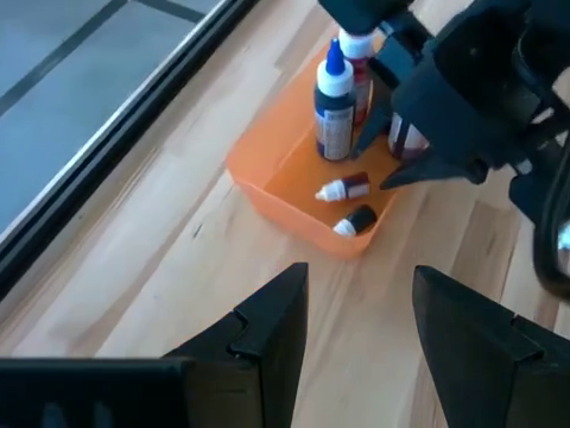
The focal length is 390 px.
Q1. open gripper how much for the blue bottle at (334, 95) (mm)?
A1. 32 mm

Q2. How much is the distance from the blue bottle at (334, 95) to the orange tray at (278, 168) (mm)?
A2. 97 mm

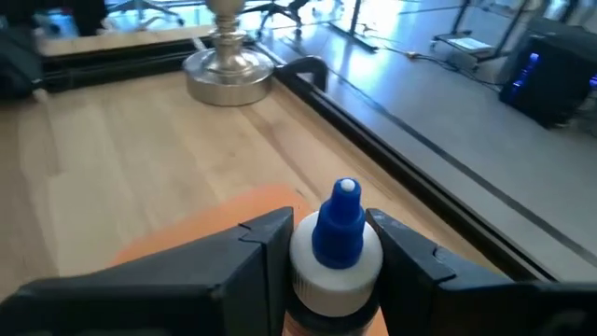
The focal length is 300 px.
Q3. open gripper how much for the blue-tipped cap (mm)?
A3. 12 mm

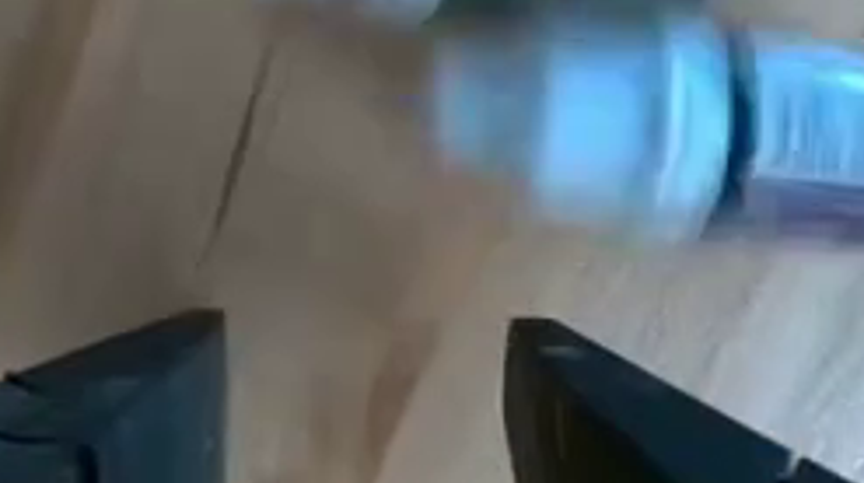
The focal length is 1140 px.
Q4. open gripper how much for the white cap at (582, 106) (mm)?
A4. 18 mm

